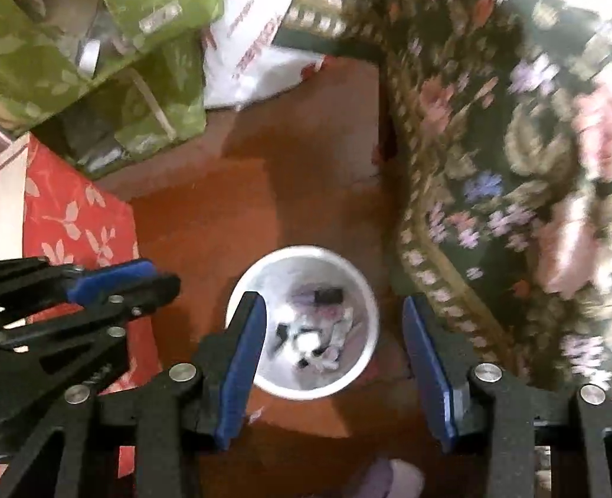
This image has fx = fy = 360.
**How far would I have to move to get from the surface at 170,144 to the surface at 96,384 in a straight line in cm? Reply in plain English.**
About 75.1 cm, straight-line.

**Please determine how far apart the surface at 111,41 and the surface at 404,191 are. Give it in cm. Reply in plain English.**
46.3 cm

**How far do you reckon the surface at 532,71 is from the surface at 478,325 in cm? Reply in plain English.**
approx 19.0 cm

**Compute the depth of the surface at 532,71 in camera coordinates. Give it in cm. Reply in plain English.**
It's roughly 15.1 cm from the lens.

